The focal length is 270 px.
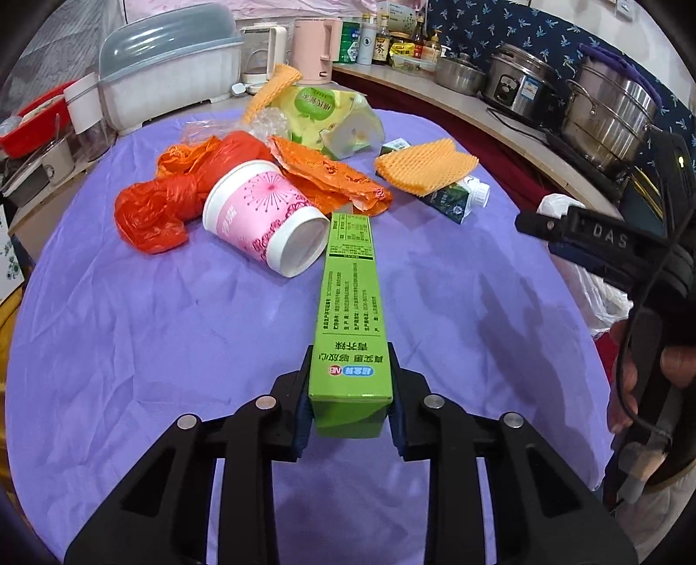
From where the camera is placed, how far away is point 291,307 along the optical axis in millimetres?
185

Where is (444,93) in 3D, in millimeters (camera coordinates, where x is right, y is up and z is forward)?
(290, 569, 623)

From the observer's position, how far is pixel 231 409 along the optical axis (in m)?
0.137

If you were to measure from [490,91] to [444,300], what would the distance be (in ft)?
2.848

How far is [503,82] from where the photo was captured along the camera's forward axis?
1.843 ft

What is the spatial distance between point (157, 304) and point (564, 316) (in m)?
0.392

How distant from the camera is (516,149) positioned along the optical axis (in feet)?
1.460

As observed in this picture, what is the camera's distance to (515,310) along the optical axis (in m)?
0.216

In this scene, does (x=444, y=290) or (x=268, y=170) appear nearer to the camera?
(x=268, y=170)

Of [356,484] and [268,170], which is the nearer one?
[356,484]

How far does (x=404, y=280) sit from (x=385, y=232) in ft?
0.180

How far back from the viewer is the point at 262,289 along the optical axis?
18.8cm

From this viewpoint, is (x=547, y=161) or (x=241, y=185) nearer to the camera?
(x=241, y=185)

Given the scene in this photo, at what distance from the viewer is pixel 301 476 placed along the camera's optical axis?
0.398ft

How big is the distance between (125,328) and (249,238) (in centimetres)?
12.5

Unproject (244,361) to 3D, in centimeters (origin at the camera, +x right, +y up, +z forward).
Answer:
(-6.7, -5.1, 15.7)

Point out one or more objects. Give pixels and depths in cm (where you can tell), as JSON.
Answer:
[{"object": "long green carton box", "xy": [350, 296], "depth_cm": 12.1}, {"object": "covered dish rack", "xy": [170, 74]}, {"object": "pink paper cup", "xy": [266, 217], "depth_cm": 16.8}]

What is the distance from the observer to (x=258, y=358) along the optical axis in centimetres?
16.0
